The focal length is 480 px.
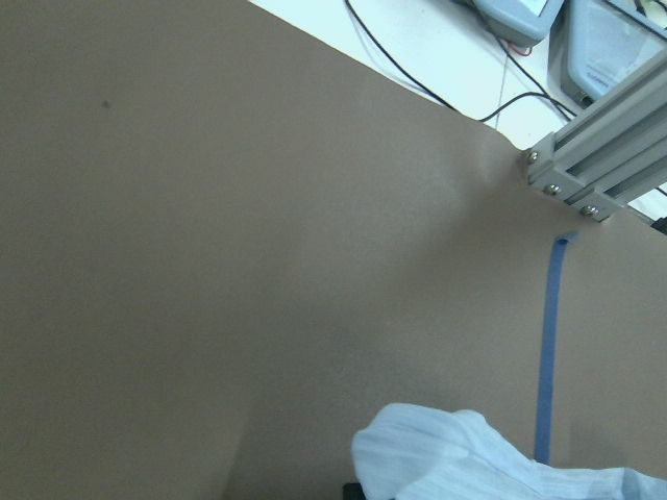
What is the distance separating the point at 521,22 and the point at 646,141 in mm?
355

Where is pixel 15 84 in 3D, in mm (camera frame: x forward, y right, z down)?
(225, -149, -79)

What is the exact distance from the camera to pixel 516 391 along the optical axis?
0.262 meters

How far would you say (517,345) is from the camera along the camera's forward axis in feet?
0.900

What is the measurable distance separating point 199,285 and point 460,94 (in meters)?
0.397

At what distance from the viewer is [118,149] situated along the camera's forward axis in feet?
0.762

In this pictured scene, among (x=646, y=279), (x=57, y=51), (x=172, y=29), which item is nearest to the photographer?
(x=57, y=51)

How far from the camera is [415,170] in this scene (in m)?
0.299

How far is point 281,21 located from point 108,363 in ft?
0.751

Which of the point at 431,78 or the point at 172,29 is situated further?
the point at 431,78

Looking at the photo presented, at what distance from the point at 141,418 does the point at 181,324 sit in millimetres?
41

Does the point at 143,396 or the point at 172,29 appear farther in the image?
the point at 172,29

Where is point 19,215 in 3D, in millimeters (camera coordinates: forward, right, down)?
(204, -133, -16)

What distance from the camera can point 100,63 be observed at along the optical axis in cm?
24.7

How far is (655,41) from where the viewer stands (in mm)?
671

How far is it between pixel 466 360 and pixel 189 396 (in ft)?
0.467

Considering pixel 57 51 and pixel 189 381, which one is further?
pixel 57 51

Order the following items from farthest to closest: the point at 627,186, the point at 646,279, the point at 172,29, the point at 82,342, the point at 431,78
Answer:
the point at 431,78 > the point at 646,279 > the point at 627,186 > the point at 172,29 > the point at 82,342

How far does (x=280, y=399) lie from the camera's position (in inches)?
8.43

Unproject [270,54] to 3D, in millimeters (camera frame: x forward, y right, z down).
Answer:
(292, -38, -120)

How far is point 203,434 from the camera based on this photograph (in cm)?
19.7

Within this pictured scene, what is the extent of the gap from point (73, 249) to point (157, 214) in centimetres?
3.9

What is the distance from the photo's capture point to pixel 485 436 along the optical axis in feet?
0.636
